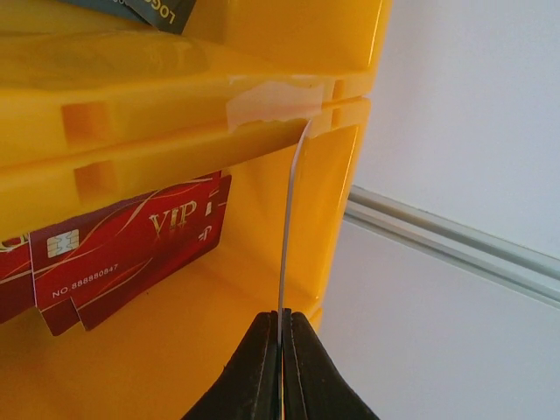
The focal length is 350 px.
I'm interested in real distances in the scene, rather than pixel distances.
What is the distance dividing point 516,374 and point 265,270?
9.14 inches

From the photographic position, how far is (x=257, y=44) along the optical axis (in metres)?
0.14

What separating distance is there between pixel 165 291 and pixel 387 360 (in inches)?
8.34

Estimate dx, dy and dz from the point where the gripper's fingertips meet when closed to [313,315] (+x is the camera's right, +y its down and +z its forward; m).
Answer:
(0.019, 0.026, 0.094)

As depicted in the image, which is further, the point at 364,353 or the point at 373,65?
the point at 364,353

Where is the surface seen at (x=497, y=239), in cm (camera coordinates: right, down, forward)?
(20.0, 2.9, 31.0)

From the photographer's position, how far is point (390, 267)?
343 millimetres

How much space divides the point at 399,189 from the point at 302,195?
20.2cm

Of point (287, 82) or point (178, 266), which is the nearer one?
point (287, 82)

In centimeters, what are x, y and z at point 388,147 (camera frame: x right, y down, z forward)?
(9.8, -5.3, 30.2)

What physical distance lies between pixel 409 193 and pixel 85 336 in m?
0.29

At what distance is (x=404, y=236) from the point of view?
1.152ft

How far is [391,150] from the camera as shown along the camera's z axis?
303mm

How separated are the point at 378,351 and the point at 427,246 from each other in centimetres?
11.3

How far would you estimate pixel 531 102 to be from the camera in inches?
8.26

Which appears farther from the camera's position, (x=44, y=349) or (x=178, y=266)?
(x=178, y=266)

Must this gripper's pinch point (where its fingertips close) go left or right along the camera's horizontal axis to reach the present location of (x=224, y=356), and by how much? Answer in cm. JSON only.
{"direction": "left", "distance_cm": 2.4}

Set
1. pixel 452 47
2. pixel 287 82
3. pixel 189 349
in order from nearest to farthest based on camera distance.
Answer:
pixel 287 82 → pixel 189 349 → pixel 452 47

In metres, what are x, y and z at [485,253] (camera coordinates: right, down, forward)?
(0.191, 0.042, 0.314)

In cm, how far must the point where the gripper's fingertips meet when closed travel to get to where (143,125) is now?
6.4

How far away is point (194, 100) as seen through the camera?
0.224 feet

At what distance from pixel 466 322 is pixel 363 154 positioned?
6.93 inches

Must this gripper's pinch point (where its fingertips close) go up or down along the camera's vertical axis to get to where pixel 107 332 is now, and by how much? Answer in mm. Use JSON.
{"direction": "down", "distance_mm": 22}

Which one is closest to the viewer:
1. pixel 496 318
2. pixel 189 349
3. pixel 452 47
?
pixel 189 349

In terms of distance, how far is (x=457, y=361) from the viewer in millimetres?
285

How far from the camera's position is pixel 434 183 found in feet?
1.00

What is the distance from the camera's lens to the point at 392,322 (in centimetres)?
31.3
